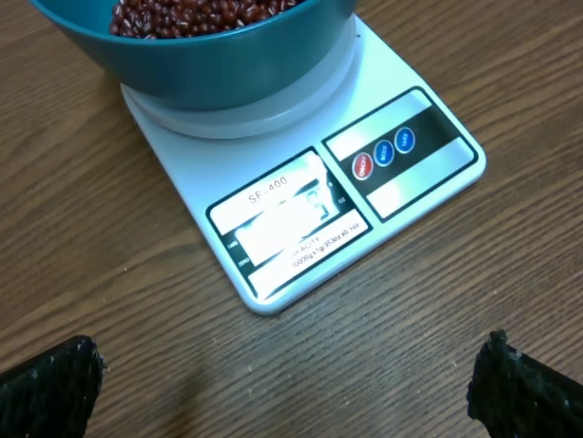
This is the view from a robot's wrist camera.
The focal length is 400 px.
Give me the range from the camera to the surface at (356, 298). (Unit: meters) Around 0.203 m.
Give a pixel on a scale, and its distance along the optical axis in meters. (425, 183), 0.209 m
From the surface at (521, 312), how far is the surface at (220, 211)? (Unit: meters) I get 0.160 m.
